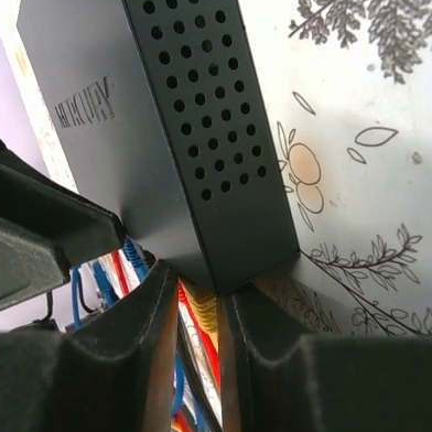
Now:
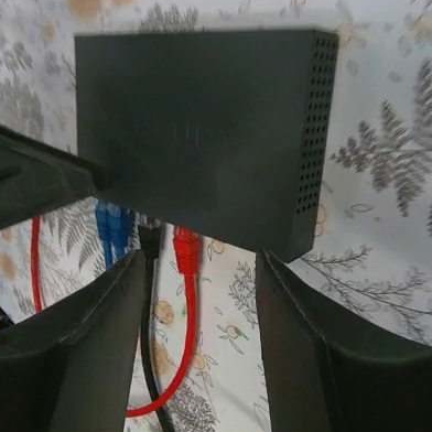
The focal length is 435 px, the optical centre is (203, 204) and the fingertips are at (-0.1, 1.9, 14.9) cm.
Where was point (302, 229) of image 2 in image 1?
[237, 223]
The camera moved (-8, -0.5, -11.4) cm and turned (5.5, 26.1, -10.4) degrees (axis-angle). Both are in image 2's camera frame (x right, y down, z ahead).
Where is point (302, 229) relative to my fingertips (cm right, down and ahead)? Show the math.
In image 1: (237, 223)
Lens distortion: small
Without the rotation = (237, 223) rotated by (-5.5, -26.1, 10.4) degrees = (22, 256)
Disparity in x = 22 − 302 = -280 px
Pixels from centre = 22 − 203 = -181 px
Depth = (focal length × move right − pixels from centre × move ahead) / disparity = (435 × (-8) − (-181) × (-11.4)) / (-280) = (-3480 − 2063.4) / (-280) = -5543.4 / (-280) = 19.8 cm
Right of the camera = (x − centre x) × depth / focal length = (302 − 203) × 19.8 / 435 = 4.5 cm
Down from the camera = (y − centre y) × depth / focal length = (229 − 204) × 19.8 / 435 = 1.1 cm
From the fingertips = (right, down, depth) − fingertips = (4.5, 1.1, 19.8) − (-0.1, 1.9, 14.9) = (4.6, -0.8, 4.9) cm
Is that point where the fingertips would close? no
